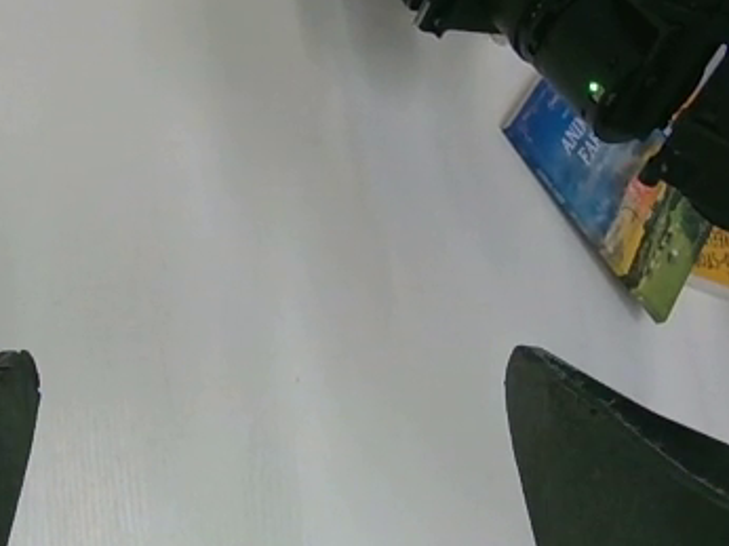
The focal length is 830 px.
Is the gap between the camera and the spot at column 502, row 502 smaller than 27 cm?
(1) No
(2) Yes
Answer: (1) No
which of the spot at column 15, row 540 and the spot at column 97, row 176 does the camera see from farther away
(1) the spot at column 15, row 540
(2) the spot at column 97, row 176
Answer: (2) the spot at column 97, row 176
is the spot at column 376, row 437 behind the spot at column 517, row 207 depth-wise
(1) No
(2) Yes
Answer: (1) No
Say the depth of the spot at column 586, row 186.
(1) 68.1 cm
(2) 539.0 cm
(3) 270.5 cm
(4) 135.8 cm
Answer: (1) 68.1 cm
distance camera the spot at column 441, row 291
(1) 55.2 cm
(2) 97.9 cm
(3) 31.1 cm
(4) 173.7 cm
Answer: (1) 55.2 cm
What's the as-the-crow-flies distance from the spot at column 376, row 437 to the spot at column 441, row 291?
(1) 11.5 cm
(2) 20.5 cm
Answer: (1) 11.5 cm
